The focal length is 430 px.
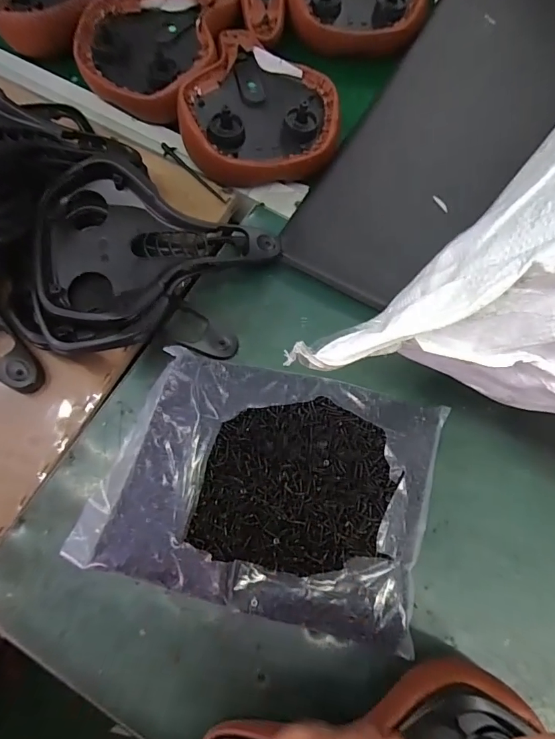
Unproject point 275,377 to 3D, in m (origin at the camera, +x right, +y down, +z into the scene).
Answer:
(-0.002, 0.008, 0.424)

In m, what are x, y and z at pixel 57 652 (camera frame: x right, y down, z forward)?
(-0.187, 0.241, 0.366)

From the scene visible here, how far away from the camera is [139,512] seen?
0.38 meters

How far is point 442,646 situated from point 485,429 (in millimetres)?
202

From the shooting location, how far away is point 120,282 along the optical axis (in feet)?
1.44

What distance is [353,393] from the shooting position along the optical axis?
420 mm

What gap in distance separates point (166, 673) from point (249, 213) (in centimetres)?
47.8

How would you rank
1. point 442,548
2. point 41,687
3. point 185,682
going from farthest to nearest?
point 41,687 → point 442,548 → point 185,682

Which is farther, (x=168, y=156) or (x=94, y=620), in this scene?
(x=168, y=156)

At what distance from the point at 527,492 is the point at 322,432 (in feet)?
0.70

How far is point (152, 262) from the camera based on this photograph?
451 millimetres

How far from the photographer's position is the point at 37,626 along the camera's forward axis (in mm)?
372

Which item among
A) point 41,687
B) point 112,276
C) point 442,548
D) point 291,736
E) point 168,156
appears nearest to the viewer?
point 291,736

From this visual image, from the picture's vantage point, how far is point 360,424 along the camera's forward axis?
40.0cm

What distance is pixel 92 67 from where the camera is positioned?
559mm

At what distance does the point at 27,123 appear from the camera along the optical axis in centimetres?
44.7

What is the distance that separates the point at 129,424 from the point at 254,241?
0.760 feet

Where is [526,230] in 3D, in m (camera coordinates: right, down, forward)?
(0.140, -0.078, 0.243)

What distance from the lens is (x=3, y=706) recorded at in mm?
766

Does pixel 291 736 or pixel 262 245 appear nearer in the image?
pixel 291 736

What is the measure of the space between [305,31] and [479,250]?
0.53 meters

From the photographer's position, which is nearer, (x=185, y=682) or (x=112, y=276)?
(x=185, y=682)

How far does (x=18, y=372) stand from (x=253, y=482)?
26.0 centimetres
